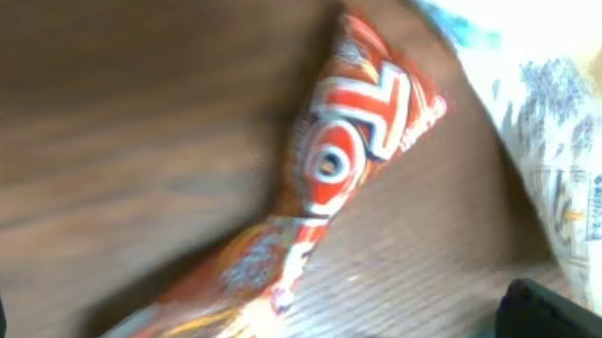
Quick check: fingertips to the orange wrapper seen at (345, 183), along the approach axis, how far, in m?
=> 0.075 m along the approach axis.
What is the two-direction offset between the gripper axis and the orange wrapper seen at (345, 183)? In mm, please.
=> Aligning the claw with the orange wrapper seen at (345, 183) in the gripper frame takes 34 mm to the right and 20 mm down.
